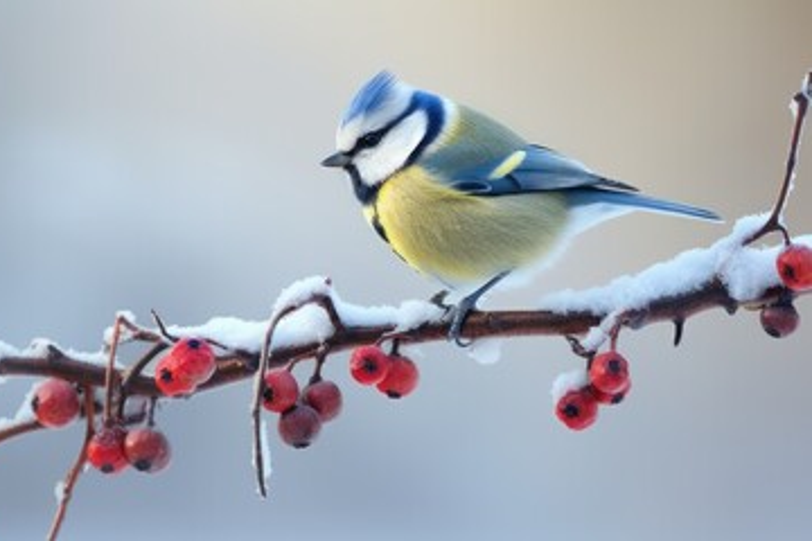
What's the z-distance of the bare branch at (790, 163) from the camera? I need it in inches. -> 19 in
Depth to the spot at (409, 185), please. I need it in inches. -> 26 in
I need to know which of the twig at (258, 395) and the blue tit is farther from the camera. -> the blue tit
Camera distance of the spot at (181, 361)? I need it in inches. -> 19 in
